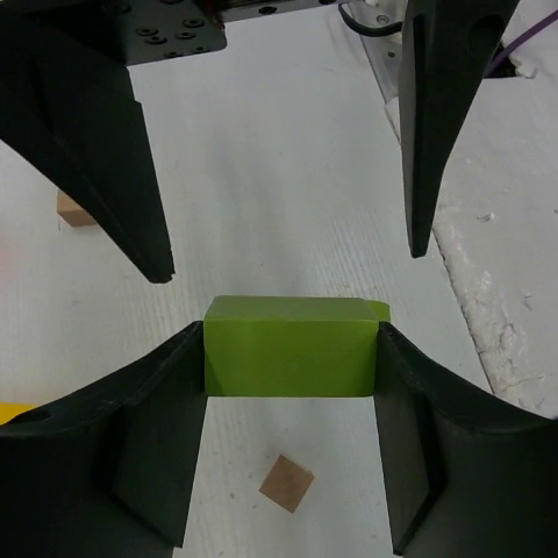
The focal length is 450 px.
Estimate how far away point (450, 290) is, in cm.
34.0
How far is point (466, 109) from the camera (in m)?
0.126
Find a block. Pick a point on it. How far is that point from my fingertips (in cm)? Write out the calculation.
Where the fingertips would meet: at (286, 357), depth: about 14.8 cm
Block: at (287, 483), depth: about 29.3 cm
Forward = object depth - fingertip depth = 29.3 - 14.8 = 14.5 cm
Right of the fingertips: about -0.8 cm
Down from the fingertips: about 10.6 cm
Straight-line distance = sqrt(forward^2 + right^2 + down^2) = sqrt(14.5^2 + (-0.8)^2 + 10.6^2) = 18.0 cm
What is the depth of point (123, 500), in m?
0.081
